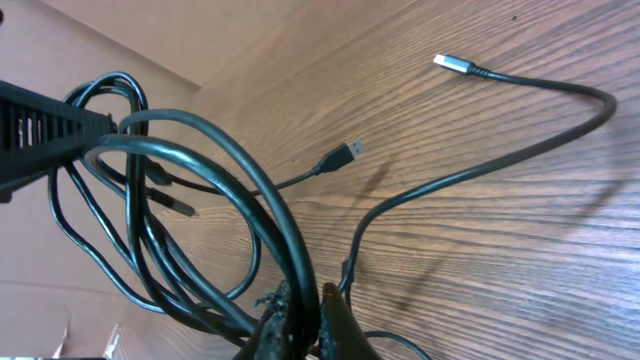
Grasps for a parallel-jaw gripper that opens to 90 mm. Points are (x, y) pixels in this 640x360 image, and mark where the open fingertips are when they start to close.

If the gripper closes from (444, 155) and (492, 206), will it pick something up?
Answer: Yes

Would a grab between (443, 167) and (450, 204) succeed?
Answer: Yes

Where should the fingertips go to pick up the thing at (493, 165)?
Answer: [[425, 175], [441, 209]]

